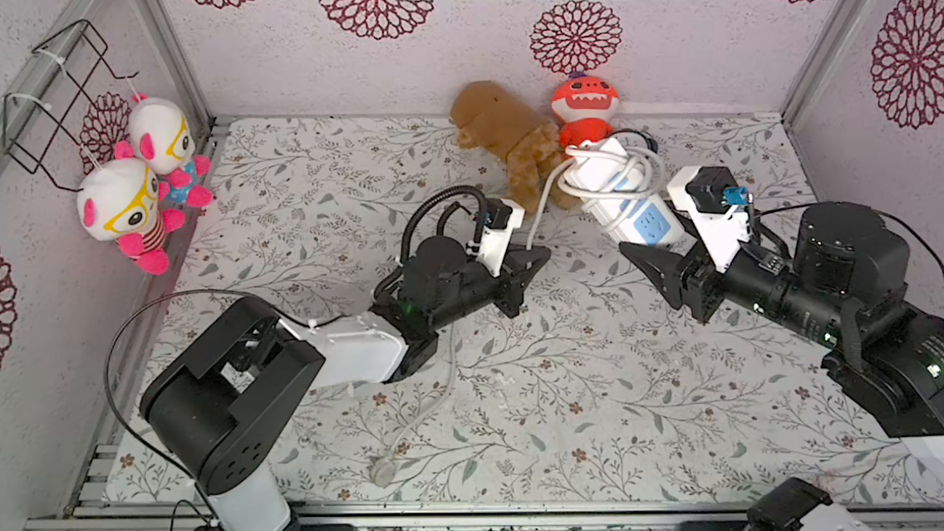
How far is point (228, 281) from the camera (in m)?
1.005
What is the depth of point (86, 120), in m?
0.909
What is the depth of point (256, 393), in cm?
47.3
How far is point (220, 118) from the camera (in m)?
1.272
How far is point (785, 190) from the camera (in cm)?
113.0
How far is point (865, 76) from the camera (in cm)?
105.9
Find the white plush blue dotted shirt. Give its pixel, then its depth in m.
(162, 140), 0.960 m
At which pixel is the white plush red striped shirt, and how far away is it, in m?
(120, 201), 0.860 m
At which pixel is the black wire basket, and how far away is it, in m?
(72, 61), 0.820 m
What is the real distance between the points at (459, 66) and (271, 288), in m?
0.535
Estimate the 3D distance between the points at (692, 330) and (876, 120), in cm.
47.4
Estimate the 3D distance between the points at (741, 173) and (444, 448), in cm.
72.8
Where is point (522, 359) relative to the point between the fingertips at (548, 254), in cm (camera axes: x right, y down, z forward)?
-2.9, 16.5, 7.4
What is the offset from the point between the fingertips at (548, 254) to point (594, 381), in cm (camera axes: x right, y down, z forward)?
7.5, 19.1, 5.5
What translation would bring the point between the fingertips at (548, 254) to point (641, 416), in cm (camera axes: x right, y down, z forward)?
13.5, 23.2, 2.5
